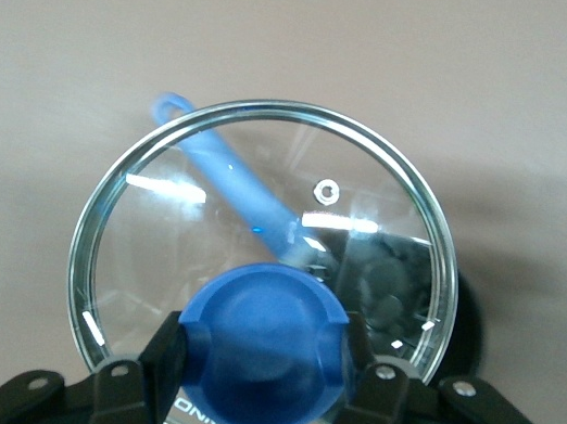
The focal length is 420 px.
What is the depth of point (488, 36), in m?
0.41
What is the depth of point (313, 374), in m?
0.14
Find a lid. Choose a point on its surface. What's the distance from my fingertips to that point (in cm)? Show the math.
Where the fingertips would meet: pixel (264, 349), depth ≈ 16.4 cm
Lid: pixel (248, 182), depth ≈ 22.3 cm
Forward = object depth - fingertip depth = 22.3 - 16.4 = 5.9 cm
Right of the fingertips ≈ -1.2 cm
Down from the fingertips ≈ -6.6 cm
Distance = √(forward² + right² + down²) = √(5.9² + (-1.2)² + (-6.6)²) = 8.9 cm
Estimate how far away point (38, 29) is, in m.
0.43
